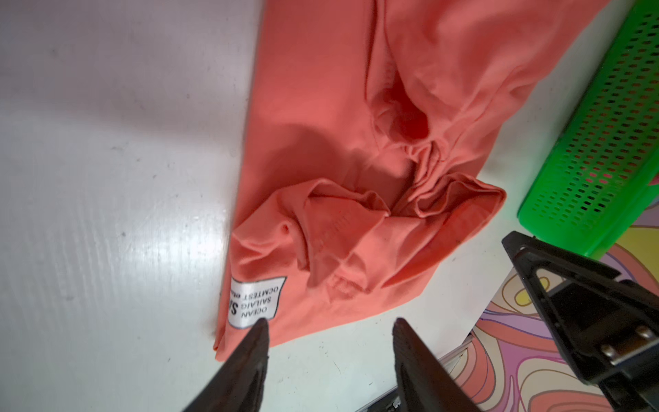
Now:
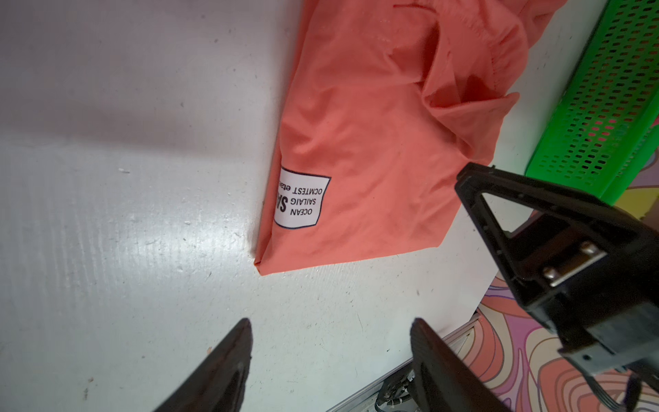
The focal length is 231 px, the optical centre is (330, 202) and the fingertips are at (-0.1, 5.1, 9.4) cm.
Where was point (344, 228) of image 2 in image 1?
[306, 312]
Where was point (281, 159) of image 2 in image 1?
[231, 270]
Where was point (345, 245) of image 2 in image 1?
[310, 324]
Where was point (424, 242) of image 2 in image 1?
[401, 300]
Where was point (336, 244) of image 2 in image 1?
[299, 325]
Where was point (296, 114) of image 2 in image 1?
[243, 232]
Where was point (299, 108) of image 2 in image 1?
[246, 229]
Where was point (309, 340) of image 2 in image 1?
[281, 391]
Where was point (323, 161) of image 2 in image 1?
[276, 265]
